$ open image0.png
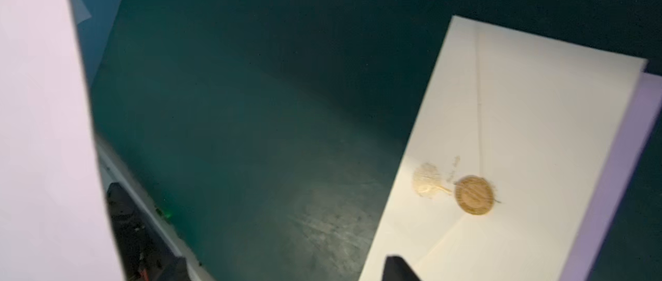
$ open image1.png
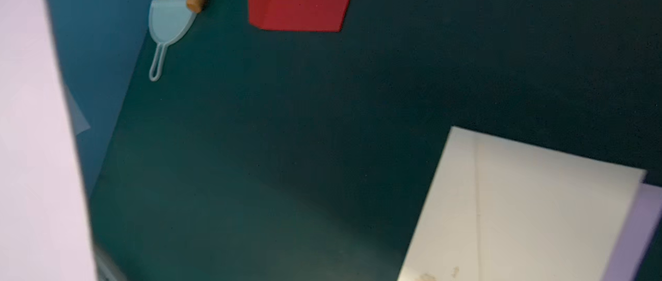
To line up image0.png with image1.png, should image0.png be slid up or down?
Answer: down
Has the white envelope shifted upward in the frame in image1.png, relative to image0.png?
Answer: no
